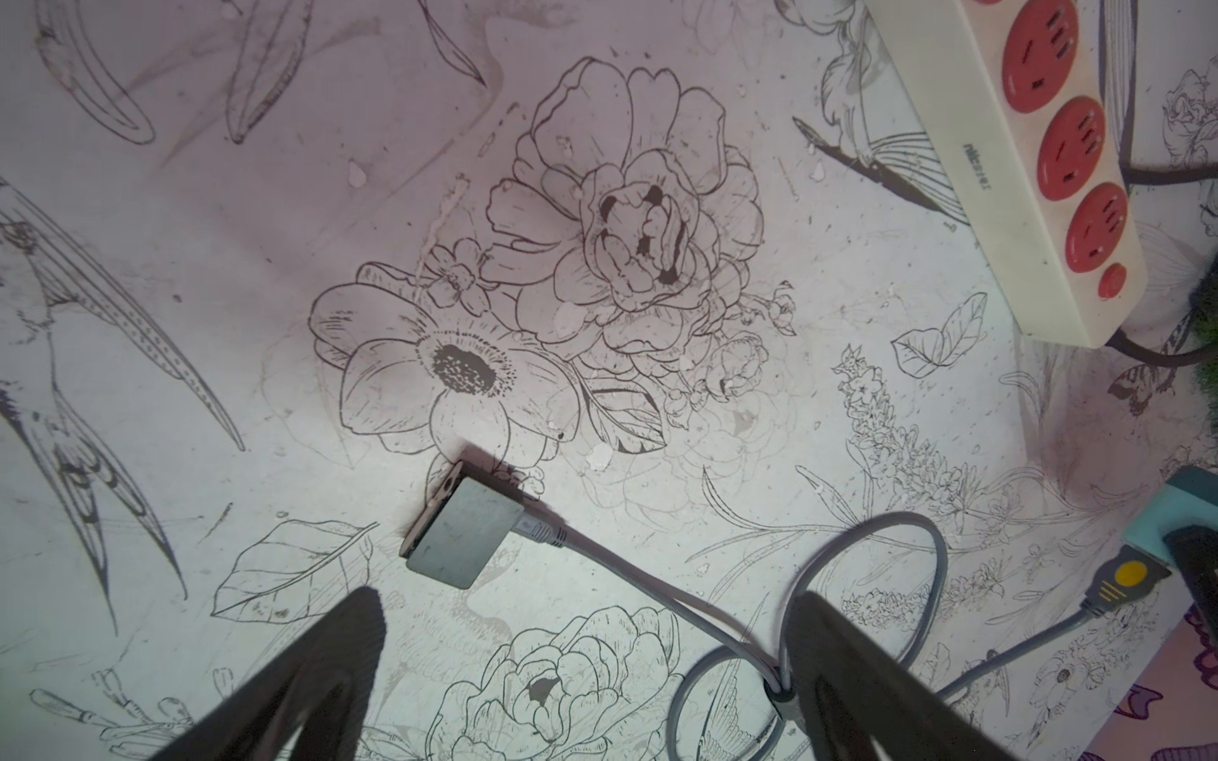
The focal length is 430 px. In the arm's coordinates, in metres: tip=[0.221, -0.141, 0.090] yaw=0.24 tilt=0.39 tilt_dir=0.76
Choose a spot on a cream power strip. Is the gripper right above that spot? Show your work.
Cream power strip: pixel (1000, 80)
Going straight down, the gripper lands at: (520, 452)
Error right in the picture ≈ 0.179 m
Error up in the picture ≈ 0.128 m
Picture right, in the arm's axes = (cos(yaw), sin(yaw)) = (cos(0.24), sin(0.24)) = (0.971, 0.238)
Picture up, in the arm's axes = (-sin(yaw), cos(yaw)) = (-0.238, 0.971)
Move = error right × picture right + error up × picture up = 0.179 × (0.971, 0.238) + 0.128 × (-0.238, 0.971) = (0.143, 0.167) m
New position = tip + move = (0.221, -0.141) + (0.143, 0.167) = (0.364, 0.026) m
Distance to move = √(0.143² + 0.167²) = 0.220 m
Lined up (within 0.02 m)? 0.220 ≥ 0.02, so no
